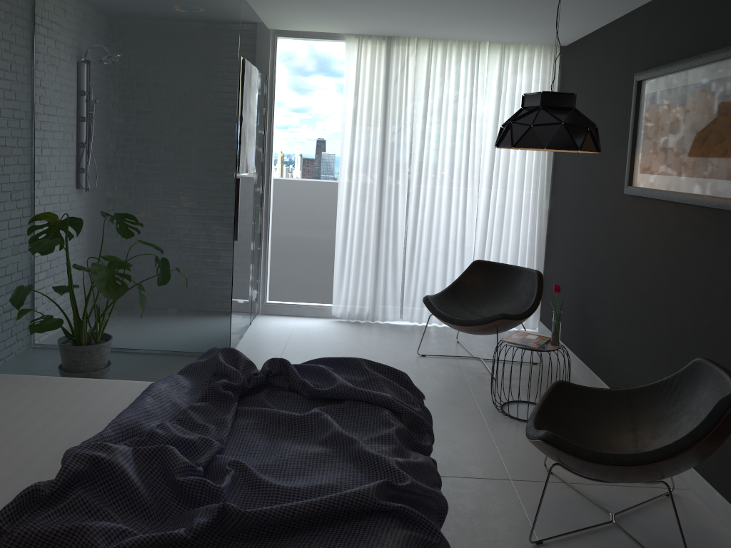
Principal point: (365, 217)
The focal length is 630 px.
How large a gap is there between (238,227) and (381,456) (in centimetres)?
281

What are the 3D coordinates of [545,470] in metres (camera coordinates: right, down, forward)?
(0.88, 1.24, 3.08)

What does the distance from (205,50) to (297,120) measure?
4.61 feet

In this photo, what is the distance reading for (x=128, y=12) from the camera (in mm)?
4234

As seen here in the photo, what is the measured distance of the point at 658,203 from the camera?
11.4 feet

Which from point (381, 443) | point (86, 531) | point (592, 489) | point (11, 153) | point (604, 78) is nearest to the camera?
point (86, 531)

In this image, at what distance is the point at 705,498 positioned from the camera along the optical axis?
9.34 ft

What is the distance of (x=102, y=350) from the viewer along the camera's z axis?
12.4ft

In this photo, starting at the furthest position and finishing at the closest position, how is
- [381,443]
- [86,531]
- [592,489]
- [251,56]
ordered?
[251,56], [592,489], [381,443], [86,531]

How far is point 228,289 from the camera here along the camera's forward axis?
443 centimetres

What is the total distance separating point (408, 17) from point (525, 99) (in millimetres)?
1323

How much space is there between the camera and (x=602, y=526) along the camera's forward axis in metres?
2.63

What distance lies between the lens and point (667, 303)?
332 cm

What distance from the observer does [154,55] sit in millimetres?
4264

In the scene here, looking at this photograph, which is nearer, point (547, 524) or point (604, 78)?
point (547, 524)

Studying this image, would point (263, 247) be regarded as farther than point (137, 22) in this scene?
Yes

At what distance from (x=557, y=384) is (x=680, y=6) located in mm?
2093

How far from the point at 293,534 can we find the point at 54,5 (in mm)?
3922

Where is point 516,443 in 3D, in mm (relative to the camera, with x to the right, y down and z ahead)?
(805, 1204, 3363)

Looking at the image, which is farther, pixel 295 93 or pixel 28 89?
pixel 295 93

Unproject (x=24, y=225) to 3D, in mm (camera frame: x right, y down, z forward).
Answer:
(-2316, 50, 4285)

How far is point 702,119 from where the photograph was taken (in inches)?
120

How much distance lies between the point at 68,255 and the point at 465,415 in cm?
251
